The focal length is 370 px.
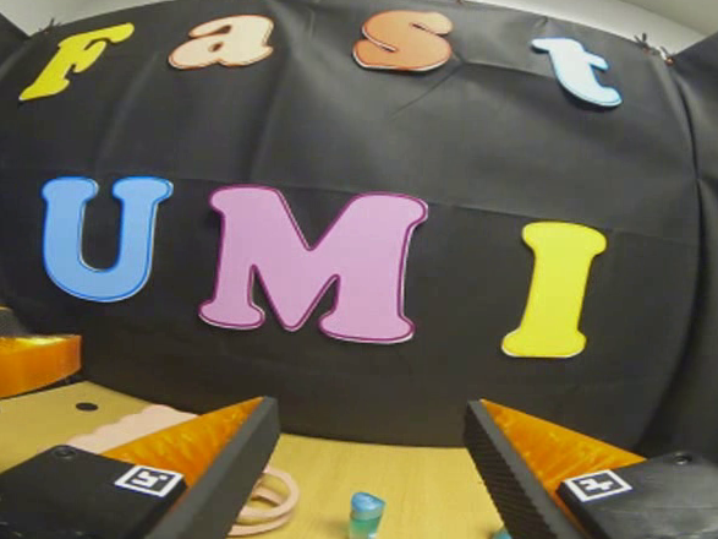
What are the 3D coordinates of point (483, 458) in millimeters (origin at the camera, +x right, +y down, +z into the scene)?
(43, 75, 108)

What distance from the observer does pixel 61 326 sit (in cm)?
58.7

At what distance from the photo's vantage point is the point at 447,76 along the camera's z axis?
56.1cm

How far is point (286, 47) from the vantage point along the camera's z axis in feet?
1.909

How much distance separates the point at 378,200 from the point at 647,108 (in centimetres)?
67.3

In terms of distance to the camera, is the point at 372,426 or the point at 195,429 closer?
the point at 195,429

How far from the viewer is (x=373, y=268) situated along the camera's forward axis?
587 millimetres

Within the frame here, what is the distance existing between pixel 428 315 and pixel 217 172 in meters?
0.458

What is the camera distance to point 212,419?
11.7 centimetres

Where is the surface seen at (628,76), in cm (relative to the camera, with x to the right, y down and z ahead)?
(60.2, -50.4, 52.5)

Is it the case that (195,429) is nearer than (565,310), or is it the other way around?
(195,429)

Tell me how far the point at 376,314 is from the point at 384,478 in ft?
1.150

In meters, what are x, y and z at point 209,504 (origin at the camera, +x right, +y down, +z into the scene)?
(-0.038, 0.066, 0.067)

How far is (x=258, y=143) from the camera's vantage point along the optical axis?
1.930 feet

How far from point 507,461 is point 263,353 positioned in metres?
0.578

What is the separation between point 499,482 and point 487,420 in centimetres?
3.2

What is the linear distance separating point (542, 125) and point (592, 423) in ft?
2.227

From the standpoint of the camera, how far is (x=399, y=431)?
0.616 m

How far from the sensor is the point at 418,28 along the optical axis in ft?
1.849

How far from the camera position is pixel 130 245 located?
62.0cm

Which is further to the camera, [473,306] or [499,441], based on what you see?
[473,306]
